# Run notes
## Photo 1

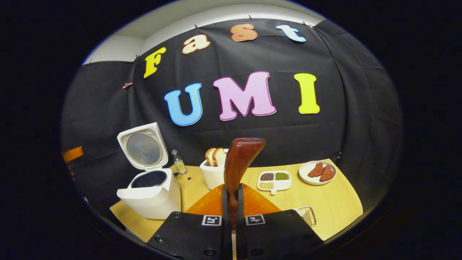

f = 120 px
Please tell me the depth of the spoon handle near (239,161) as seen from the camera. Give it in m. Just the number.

0.097

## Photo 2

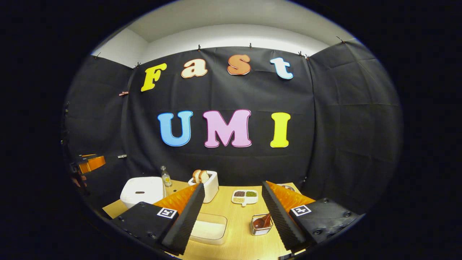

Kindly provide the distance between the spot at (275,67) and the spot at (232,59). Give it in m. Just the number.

0.379

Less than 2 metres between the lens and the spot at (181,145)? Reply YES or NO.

YES

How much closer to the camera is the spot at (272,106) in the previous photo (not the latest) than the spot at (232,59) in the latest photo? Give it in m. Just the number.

0.176

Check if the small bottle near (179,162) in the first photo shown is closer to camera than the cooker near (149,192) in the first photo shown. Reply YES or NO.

NO

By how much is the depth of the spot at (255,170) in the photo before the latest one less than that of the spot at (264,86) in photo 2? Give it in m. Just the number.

0.196

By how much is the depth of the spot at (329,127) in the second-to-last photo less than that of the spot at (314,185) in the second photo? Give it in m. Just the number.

0.153

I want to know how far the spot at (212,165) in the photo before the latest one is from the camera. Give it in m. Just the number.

0.480

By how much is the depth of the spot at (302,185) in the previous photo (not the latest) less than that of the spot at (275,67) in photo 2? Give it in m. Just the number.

0.405

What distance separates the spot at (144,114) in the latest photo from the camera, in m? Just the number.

0.767

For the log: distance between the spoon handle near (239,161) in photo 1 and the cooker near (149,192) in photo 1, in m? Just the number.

0.345

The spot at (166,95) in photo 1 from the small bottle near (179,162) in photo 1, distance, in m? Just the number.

0.551

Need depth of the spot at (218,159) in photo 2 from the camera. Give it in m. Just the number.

0.855

